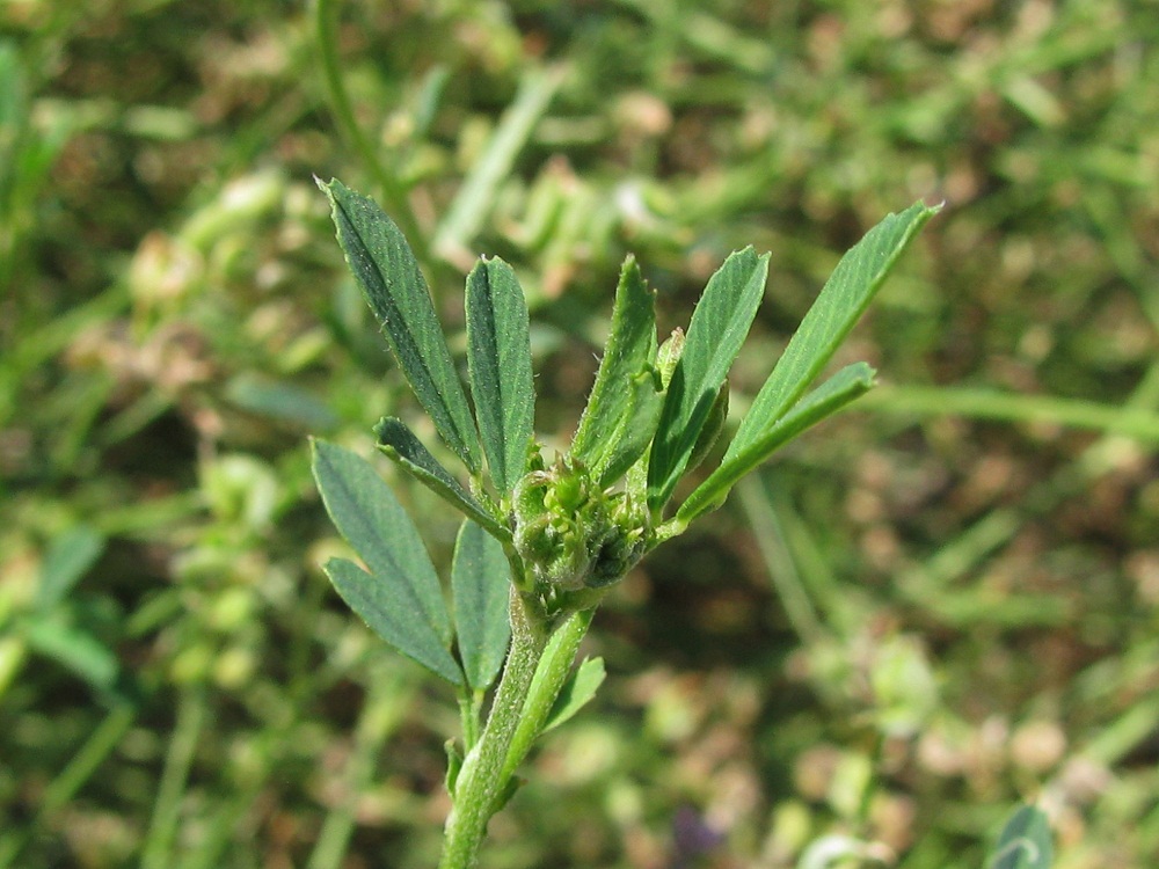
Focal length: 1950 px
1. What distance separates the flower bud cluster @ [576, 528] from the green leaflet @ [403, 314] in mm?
The 3D distance between the flower bud cluster @ [576, 528] and the green leaflet @ [403, 314] comes to 15 mm.
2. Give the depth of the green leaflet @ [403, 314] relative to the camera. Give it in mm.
The picture puts the green leaflet @ [403, 314] at a depth of 99 mm.
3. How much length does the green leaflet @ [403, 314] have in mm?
Judging from the image, the green leaflet @ [403, 314] is about 16 mm long.
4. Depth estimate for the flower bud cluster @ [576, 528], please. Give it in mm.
From the lens, the flower bud cluster @ [576, 528] is about 94 mm away.
